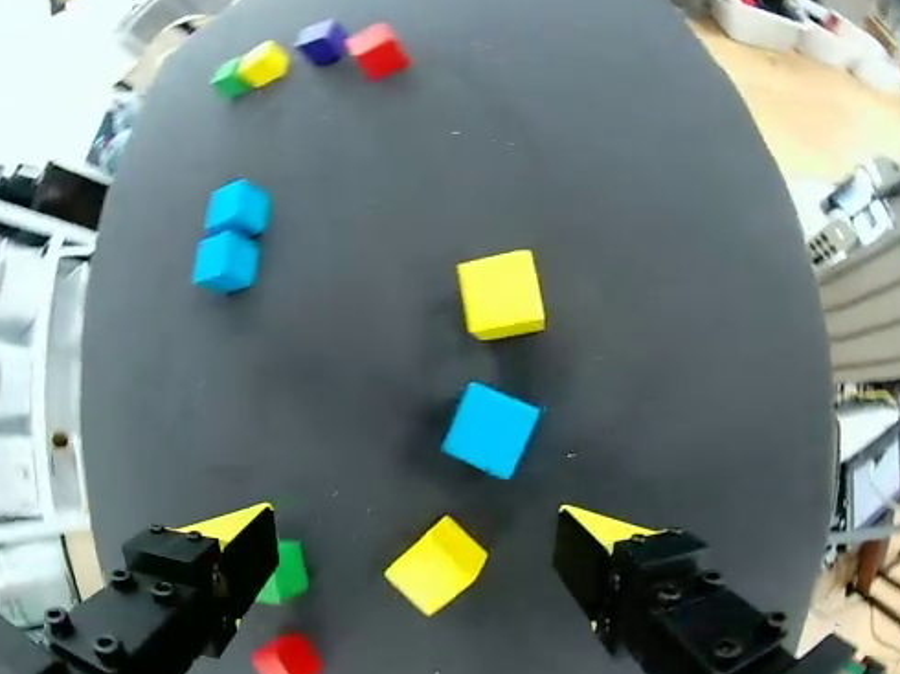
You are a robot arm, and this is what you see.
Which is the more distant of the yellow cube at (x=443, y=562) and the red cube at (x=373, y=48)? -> The red cube.
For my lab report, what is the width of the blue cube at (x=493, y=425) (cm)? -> 3.0 centimetres.
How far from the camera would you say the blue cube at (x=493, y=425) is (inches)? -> 5.9 inches.
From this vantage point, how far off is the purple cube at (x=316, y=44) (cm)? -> 22.0 centimetres.
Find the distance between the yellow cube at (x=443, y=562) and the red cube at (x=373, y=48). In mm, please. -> 303 millimetres.
